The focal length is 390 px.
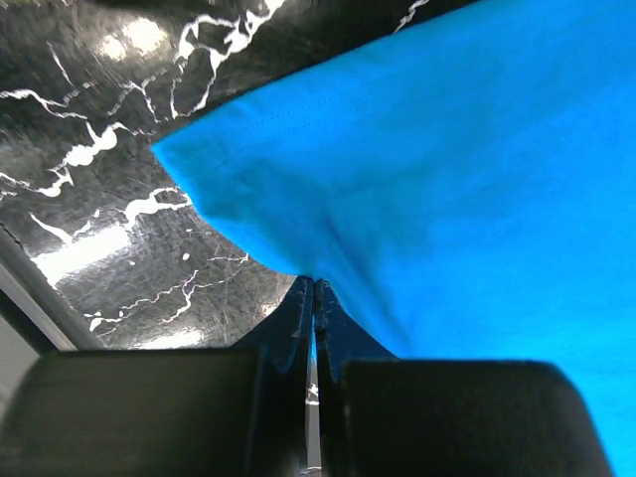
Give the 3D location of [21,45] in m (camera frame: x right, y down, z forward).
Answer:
(-0.120, -0.079, 0.154)

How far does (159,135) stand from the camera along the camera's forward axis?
16.6 cm

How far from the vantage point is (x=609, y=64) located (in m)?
0.135

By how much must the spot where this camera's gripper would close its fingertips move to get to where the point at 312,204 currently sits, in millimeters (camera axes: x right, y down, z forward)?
(-1, -35, 10)

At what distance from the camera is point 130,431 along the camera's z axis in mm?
30

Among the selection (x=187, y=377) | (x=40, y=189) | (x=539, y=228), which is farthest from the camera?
(x=40, y=189)

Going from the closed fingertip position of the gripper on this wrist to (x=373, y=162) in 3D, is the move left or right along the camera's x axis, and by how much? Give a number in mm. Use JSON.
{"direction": "right", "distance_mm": 23}

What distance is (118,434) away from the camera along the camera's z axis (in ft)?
0.098

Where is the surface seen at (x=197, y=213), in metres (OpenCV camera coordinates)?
(-0.057, -0.014, 0.182)

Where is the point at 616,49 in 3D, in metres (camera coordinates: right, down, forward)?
(0.103, -0.067, 0.134)

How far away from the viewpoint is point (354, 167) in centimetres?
15.6

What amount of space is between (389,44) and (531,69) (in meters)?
0.052

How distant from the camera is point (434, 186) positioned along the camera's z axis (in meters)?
0.157

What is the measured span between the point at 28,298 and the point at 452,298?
22.9cm

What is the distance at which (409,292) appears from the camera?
176 mm

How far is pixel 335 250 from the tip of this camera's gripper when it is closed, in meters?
0.022

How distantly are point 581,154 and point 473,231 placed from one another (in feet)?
0.161

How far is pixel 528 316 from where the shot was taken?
7.15 inches

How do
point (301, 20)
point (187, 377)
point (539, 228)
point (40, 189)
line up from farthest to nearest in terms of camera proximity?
point (40, 189)
point (539, 228)
point (301, 20)
point (187, 377)

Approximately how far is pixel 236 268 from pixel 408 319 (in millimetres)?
88

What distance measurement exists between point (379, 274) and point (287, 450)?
114mm

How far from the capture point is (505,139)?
0.148 meters

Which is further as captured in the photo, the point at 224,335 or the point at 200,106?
the point at 224,335

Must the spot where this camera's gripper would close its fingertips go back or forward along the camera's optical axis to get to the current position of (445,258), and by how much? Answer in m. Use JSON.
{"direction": "forward", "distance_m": 0.021}

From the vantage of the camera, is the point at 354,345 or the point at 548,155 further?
the point at 548,155

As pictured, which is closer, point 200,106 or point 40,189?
point 200,106

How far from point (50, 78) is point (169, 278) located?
0.336 ft
